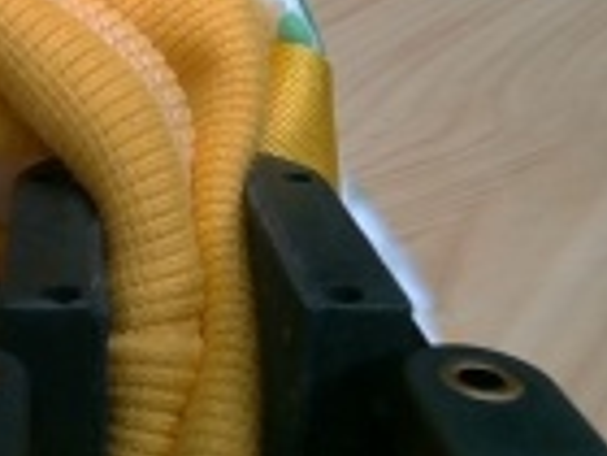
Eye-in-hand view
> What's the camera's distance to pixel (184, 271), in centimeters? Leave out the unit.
9.1
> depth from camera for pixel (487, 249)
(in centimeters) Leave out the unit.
26.0
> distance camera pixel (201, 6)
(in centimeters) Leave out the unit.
10.3
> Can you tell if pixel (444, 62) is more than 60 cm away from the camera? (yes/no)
No
